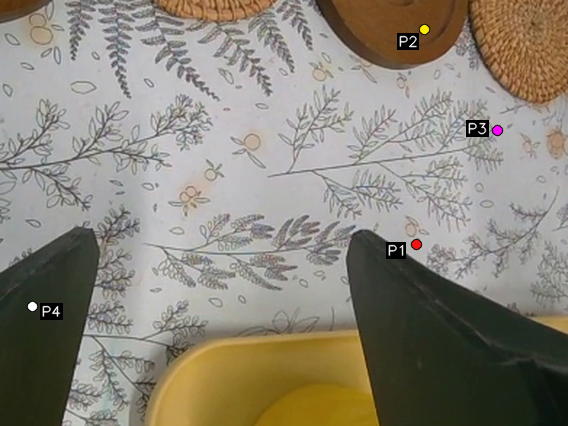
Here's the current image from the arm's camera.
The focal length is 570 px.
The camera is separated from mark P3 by 36 cm.
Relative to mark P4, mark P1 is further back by 22 cm.
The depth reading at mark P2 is 32 cm.
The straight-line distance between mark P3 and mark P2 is 8 cm.
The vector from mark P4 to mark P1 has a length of 25 cm.
